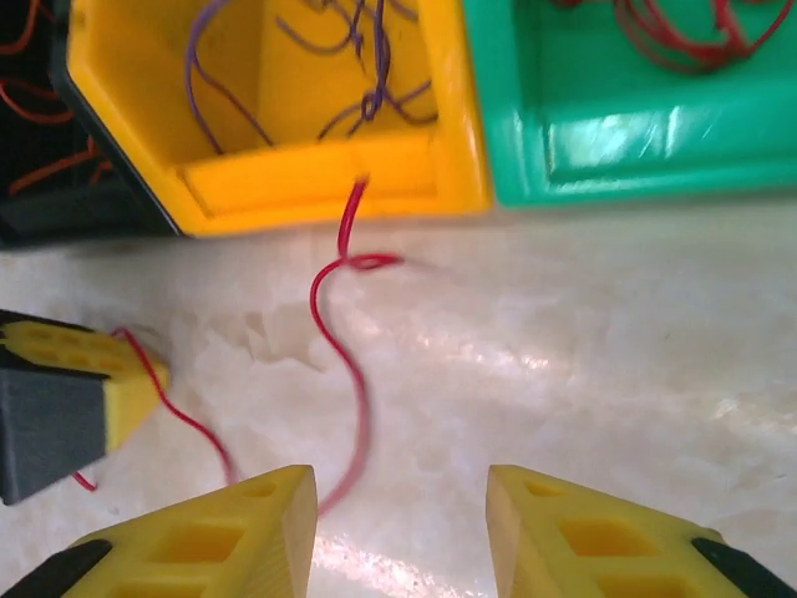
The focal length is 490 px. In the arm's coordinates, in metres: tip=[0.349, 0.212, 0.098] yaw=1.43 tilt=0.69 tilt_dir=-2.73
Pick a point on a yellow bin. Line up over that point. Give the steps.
Yellow bin: at (311, 175)
Spot straight below the gripper: (495, 432)
Gap right in the image ~ -0.048 m
Gap up in the image ~ 0.085 m
Image right, in the arm's axes = (cos(yaw), sin(yaw)) = (cos(1.43), sin(1.43)) = (0.140, 0.990)
Image up, in the arm's axes = (-sin(yaw), cos(yaw)) = (-0.990, 0.140)
Move = gap right * image right + gap up * image up = -0.048 * (0.140, 0.990) + 0.085 * (-0.990, 0.140) = (-0.091, -0.036) m
Goal = tip + move = (0.349, 0.212) + (-0.091, -0.036) = (0.258, 0.176) m
Distance to move = sqrt((-0.091)**2 + (-0.036)**2) = 0.098 m
Lined up already (within 0.02 m)? 0.098 >= 0.02, so no
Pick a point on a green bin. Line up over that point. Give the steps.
Green bin: at (623, 137)
Spot straight below the gripper: (495, 432)
Gap right in the image ~ 0.044 m
Gap up in the image ~ 0.082 m
Image right, in the arm's axes = (cos(yaw), sin(yaw)) = (cos(1.43), sin(1.43)) = (0.140, 0.990)
Image up, in the arm's axes = (-sin(yaw), cos(yaw)) = (-0.990, 0.140)
Move = gap right * image right + gap up * image up = 0.044 * (0.140, 0.990) + 0.082 * (-0.990, 0.140) = (-0.075, 0.055) m
Goal = tip + move = (0.349, 0.212) + (-0.075, 0.055) = (0.274, 0.267) m
Distance to move = sqrt((-0.075)**2 + 0.055**2) = 0.093 m
Lined up already (within 0.02 m)? 0.093 >= 0.02, so no
